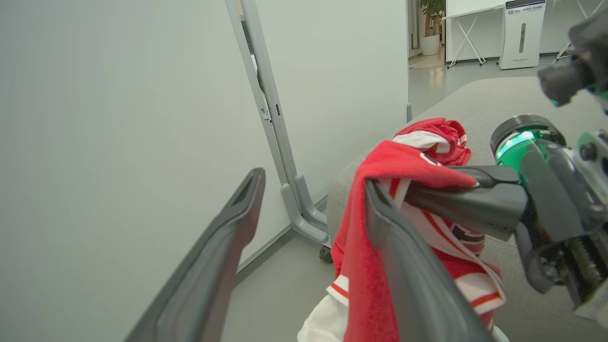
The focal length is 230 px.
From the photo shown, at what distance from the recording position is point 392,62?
1.166m

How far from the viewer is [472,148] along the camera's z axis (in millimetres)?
498

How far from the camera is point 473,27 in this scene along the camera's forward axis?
3.029 m

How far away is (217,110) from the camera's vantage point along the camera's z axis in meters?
0.599

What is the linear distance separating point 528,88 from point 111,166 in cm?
124.2

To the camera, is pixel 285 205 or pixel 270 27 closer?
pixel 270 27

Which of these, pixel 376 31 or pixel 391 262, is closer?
pixel 391 262

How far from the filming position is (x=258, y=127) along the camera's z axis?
0.695 meters

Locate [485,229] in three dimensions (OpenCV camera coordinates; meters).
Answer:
(0.092, 0.033, 0.116)

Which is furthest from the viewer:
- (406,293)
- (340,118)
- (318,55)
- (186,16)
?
(340,118)

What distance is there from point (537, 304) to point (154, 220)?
0.708 metres

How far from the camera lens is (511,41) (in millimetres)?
2412

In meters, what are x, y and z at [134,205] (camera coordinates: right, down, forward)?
(-0.373, 0.091, 0.500)

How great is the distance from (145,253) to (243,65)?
1.743 feet

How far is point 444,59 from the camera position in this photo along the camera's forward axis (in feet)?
11.554

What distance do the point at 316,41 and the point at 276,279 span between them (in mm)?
800

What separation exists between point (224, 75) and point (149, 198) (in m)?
0.351

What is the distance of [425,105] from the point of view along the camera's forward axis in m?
2.171

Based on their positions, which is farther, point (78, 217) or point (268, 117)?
point (268, 117)

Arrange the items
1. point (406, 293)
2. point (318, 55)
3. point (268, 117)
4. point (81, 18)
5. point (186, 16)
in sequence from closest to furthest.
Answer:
point (406, 293) < point (81, 18) < point (186, 16) < point (268, 117) < point (318, 55)

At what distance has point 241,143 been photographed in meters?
0.664

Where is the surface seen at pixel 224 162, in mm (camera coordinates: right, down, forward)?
(-218, -6, 636)

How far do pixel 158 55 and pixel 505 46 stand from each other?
3.386 meters
